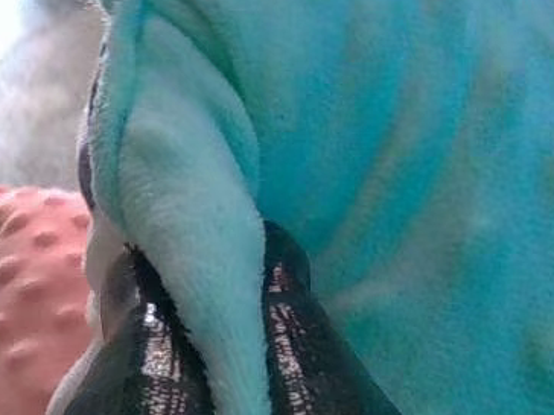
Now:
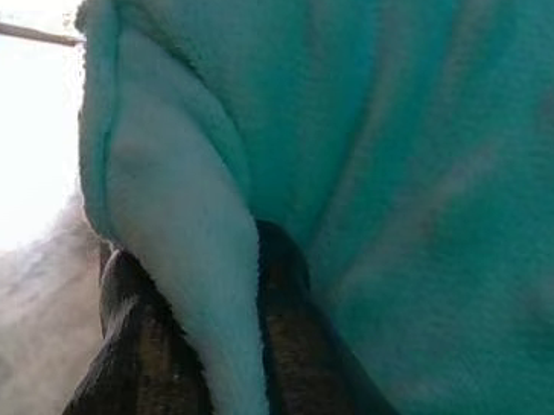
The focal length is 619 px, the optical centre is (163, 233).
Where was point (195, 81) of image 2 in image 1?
moved
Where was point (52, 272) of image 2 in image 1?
[13, 19]
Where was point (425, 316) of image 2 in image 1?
moved
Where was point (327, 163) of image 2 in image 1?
moved
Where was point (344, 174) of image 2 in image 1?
moved
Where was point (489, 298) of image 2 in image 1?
moved
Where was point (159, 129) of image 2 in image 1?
moved
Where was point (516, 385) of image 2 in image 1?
moved
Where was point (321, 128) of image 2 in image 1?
moved
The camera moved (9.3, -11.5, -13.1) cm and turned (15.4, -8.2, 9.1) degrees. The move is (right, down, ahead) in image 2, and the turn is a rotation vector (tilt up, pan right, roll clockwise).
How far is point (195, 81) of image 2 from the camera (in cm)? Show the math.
In image 1: it moved, so can't triangulate
Estimated depth ≈ 8.8 cm
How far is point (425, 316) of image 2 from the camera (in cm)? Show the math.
In image 1: it moved, so can't triangulate
Estimated depth ≈ 8.7 cm
